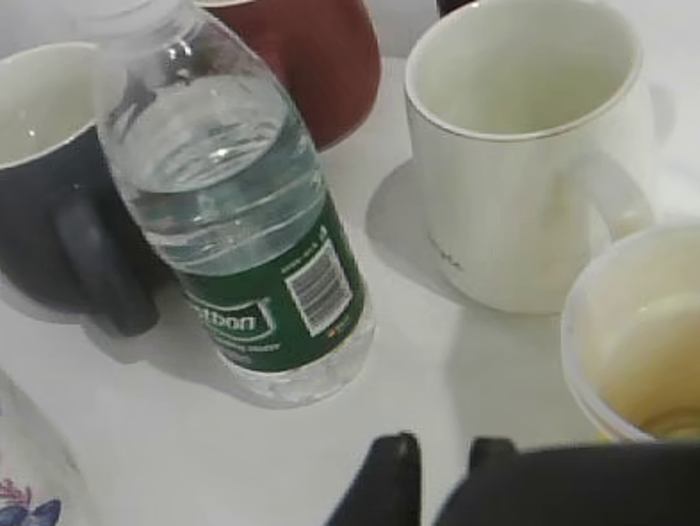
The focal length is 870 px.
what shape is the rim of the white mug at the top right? the rim is round.
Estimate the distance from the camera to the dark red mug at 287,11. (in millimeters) about 367 millimeters
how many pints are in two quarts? there are four pints in two quarts.
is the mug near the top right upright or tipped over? standing upright
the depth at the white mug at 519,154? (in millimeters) about 267 millimeters
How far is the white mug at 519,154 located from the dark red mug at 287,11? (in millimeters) about 144 millimeters
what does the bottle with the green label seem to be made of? it looks like it's made of clear plastic.
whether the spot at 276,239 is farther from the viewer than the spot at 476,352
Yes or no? no
